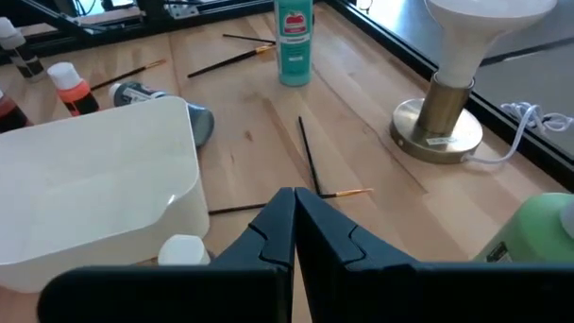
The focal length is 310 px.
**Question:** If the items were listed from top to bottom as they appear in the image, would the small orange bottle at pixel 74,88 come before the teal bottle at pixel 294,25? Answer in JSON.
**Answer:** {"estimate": "no"}

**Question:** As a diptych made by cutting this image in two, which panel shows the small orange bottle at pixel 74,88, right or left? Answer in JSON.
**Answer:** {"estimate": "left"}

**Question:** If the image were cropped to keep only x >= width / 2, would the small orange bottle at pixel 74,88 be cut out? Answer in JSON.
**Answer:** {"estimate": "yes"}

